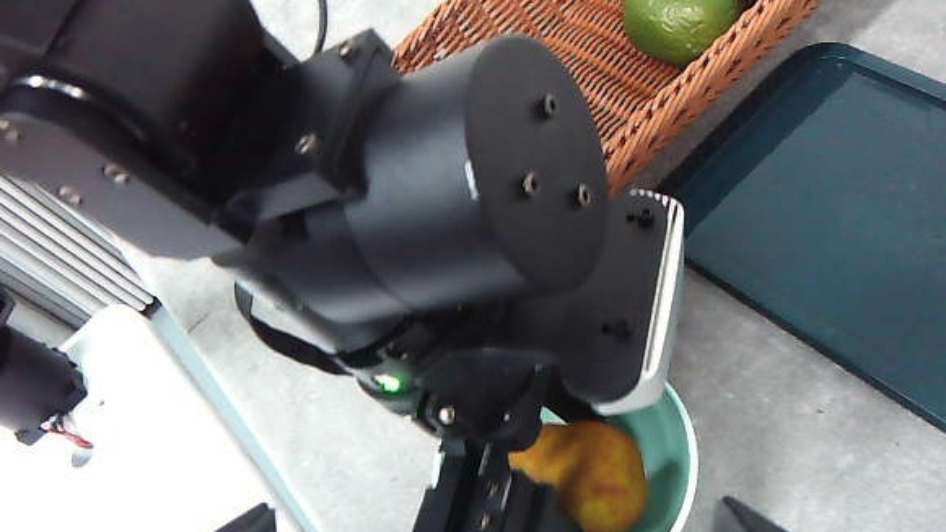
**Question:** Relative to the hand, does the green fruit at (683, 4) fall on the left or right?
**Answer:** right

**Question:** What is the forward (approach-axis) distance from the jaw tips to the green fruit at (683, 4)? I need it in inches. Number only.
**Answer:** 13.9

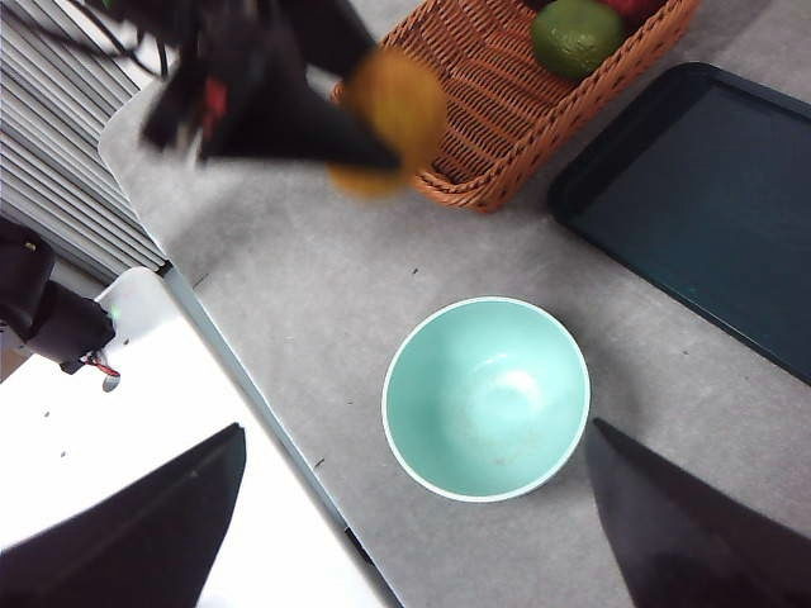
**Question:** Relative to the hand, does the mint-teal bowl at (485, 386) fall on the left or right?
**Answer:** right

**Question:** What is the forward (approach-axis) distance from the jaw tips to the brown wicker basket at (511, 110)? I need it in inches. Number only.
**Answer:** 15.5

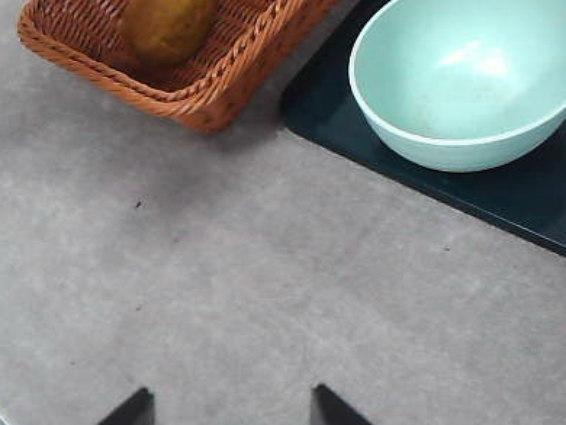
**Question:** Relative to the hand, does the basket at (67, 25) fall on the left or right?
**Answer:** left

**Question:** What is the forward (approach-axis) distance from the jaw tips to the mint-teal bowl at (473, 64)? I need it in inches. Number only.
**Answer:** 11.7

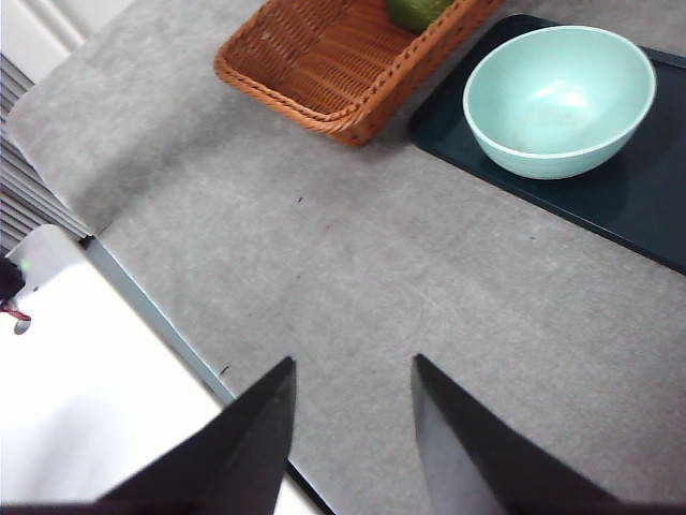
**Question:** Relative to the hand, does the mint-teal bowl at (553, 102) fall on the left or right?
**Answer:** right

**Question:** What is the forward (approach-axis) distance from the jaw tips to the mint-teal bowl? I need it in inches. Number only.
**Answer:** 11.5

